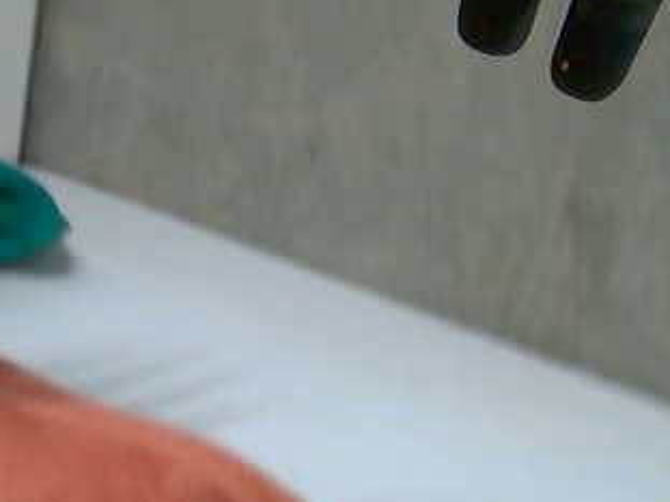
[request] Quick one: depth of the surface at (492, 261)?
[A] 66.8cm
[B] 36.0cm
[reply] A
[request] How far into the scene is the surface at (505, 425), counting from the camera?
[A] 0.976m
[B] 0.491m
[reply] B
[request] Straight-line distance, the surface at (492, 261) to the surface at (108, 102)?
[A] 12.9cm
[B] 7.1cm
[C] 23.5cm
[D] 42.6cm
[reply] D
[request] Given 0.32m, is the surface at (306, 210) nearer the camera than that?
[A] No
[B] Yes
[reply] A
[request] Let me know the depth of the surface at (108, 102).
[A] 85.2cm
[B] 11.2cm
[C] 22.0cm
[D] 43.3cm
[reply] A
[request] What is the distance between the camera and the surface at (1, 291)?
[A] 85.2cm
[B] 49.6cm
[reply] B
